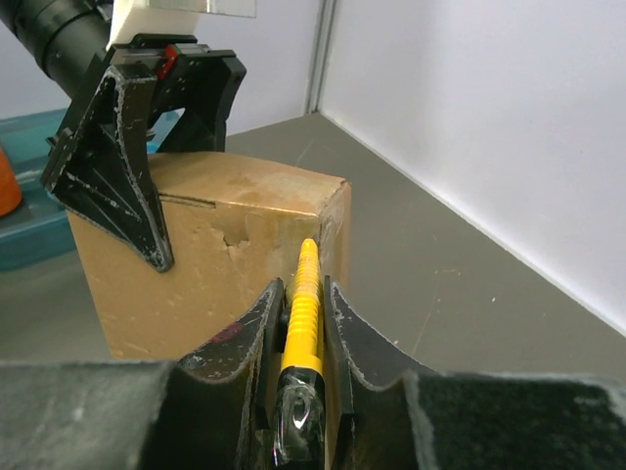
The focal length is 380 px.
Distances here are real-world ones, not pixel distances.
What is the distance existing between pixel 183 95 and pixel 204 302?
0.13 m

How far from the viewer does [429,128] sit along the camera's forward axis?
0.73m

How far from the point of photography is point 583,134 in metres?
0.54

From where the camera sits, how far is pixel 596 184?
1.819ft

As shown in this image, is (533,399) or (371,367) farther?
(371,367)

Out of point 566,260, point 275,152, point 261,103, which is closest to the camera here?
point 566,260

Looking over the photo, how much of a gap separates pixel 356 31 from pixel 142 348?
0.73m

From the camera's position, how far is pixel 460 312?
54.7cm

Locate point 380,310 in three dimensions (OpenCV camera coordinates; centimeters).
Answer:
(9.4, 10.0, 52.8)

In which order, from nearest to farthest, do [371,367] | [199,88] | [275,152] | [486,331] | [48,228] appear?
1. [371,367]
2. [199,88]
3. [48,228]
4. [486,331]
5. [275,152]

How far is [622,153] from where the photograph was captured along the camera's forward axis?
51.7 centimetres

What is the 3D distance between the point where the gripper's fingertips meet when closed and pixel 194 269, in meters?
0.11

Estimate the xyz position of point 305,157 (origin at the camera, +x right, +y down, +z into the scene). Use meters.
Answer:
(-0.014, -0.161, 0.761)

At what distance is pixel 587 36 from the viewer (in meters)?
0.50

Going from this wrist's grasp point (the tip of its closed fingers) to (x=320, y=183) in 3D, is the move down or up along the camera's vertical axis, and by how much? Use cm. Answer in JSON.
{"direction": "up", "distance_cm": 5.2}

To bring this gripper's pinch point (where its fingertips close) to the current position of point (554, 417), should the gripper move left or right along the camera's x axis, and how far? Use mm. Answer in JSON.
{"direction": "right", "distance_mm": 24}

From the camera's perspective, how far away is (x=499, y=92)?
0.61m

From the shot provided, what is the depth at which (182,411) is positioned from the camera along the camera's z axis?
1.21 inches

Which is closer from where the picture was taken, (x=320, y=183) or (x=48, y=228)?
(x=320, y=183)

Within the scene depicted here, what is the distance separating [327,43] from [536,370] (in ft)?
2.40

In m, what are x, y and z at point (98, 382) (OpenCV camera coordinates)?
(-0.018, 0.012, 0.032)

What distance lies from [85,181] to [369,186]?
22.18 inches

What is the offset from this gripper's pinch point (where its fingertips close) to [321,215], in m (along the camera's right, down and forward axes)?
(0.008, -0.032, 0.047)

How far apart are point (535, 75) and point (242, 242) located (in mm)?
562

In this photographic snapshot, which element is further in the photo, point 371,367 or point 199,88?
point 199,88

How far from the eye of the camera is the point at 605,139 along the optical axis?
52.6 cm

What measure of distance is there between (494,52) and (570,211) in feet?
0.90
